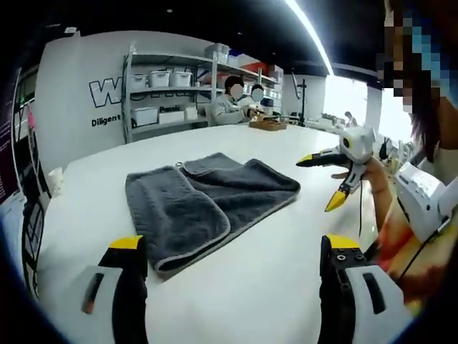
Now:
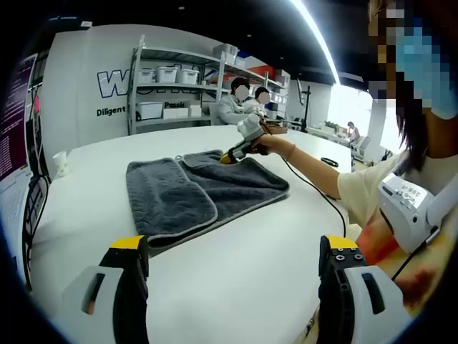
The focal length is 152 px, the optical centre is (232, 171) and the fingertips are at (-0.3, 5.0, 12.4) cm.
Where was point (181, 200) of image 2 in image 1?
[188, 213]
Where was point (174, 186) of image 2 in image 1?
[178, 198]
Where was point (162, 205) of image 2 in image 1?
[168, 221]
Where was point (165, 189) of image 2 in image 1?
[169, 202]
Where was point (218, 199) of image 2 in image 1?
[228, 208]
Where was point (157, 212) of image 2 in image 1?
[164, 230]
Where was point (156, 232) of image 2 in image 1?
[166, 254]
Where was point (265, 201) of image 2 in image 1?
[278, 205]
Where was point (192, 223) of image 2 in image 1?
[204, 239]
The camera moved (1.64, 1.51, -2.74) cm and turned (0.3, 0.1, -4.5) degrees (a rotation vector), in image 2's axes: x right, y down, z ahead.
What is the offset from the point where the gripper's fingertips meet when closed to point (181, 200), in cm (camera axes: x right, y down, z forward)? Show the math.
Match in image 1: (188, 213)
Lens distortion: too large to triangulate
Estimated depth ≈ 30.2 cm
Right of the camera ≈ -10.6 cm
Down from the camera ≈ 6.1 cm
From the fingertips = (right, down, depth) - fingertips = (-10.6, 6.1, 30.2) - (-0.3, 5.0, 12.4) = (-10.3, 1.1, 17.8) cm
Would closing now pinch that exact spot? no
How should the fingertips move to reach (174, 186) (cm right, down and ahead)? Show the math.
Match in image 1: (178, 198)
Lens distortion: small
With the camera's turn undone = (178, 198) rotated by (-0.3, -0.1, 4.5) degrees = (176, 194)
Shift in y = 194 - 186 = 8 px, too small to triangulate
Estimated depth ≈ 35.1 cm
Right of the camera ≈ -14.1 cm
Down from the camera ≈ 3.7 cm
From the fingertips = (right, down, depth) - fingertips = (-14.1, 3.7, 35.1) - (-0.3, 5.0, 12.4) = (-13.8, -1.3, 22.7) cm
Would closing now pinch that exact spot? no
